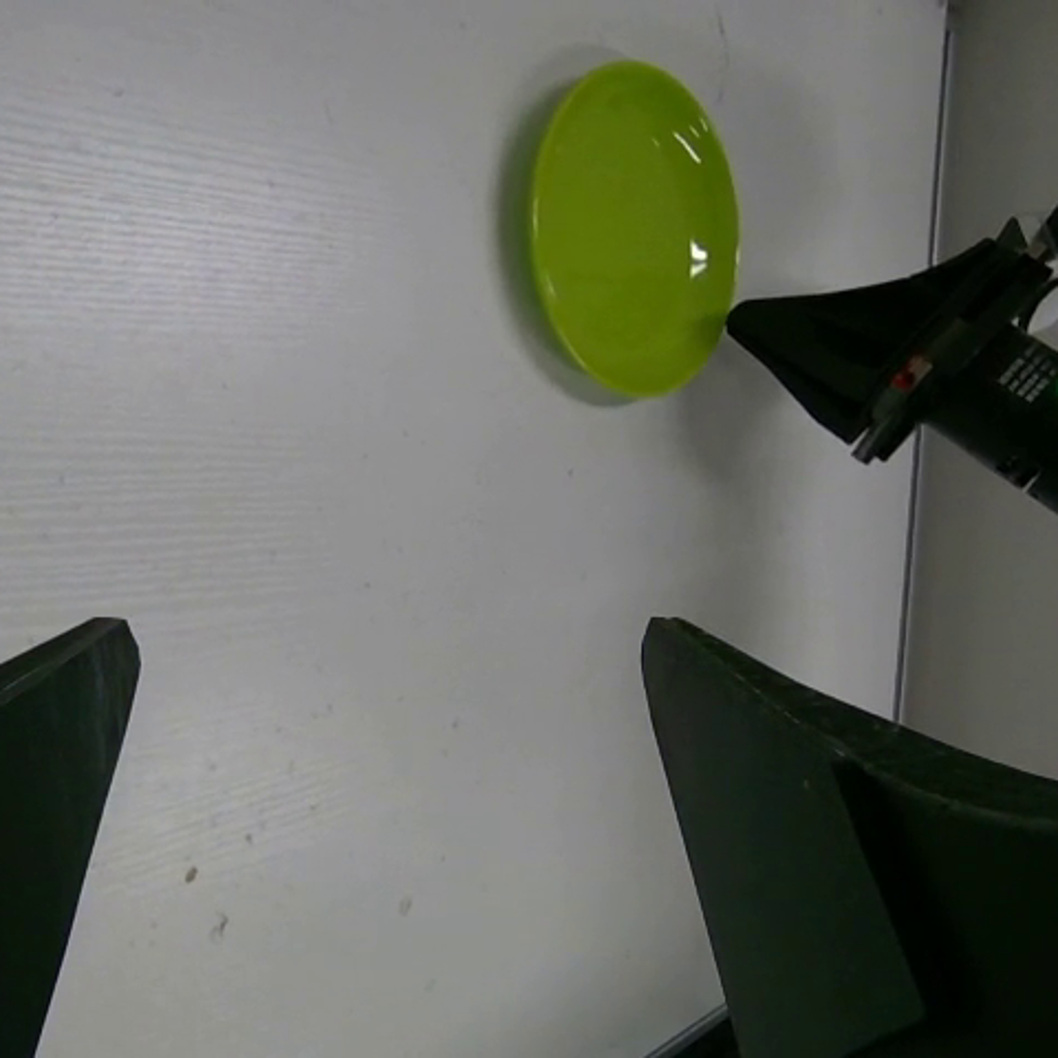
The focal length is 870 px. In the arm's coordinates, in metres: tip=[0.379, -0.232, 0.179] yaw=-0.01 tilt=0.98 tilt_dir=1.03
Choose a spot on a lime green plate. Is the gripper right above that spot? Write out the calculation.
Lime green plate: at (635, 219)
Going straight down, the gripper lands at: (95, 556)
Offset right in the picture ≈ 0.255 m
Offset up in the picture ≈ 0.146 m
Picture right, in the arm's axes = (cos(yaw), sin(yaw)) = (cos(-0.01), sin(-0.01)) = (1.000, -0.010)
Picture up, in the arm's axes = (-sin(yaw), cos(yaw)) = (0.010, 1.000)
Move = offset right * picture right + offset up * picture up = 0.255 * (1.000, -0.010) + 0.146 * (0.010, 1.000) = (0.256, 0.143) m
New position = tip + move = (0.379, -0.232) + (0.256, 0.143) = (0.635, -0.089) m
Distance to move = sqrt(0.256^2 + 0.143^2) = 0.293 m
Lined up (within 0.02 m)? 0.293 >= 0.02, so no
